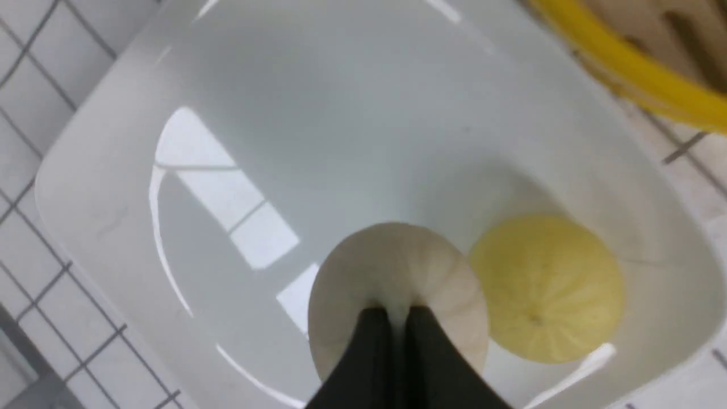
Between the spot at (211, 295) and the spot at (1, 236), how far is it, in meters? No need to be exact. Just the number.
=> 0.15
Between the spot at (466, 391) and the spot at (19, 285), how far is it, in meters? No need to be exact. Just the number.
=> 0.33
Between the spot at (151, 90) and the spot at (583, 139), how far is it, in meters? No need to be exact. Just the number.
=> 0.20
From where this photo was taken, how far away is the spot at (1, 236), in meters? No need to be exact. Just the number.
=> 0.32
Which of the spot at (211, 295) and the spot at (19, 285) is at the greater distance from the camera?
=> spot at (19, 285)
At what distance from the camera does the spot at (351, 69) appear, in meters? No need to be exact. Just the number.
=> 0.23
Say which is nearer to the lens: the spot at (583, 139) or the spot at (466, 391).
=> spot at (466, 391)
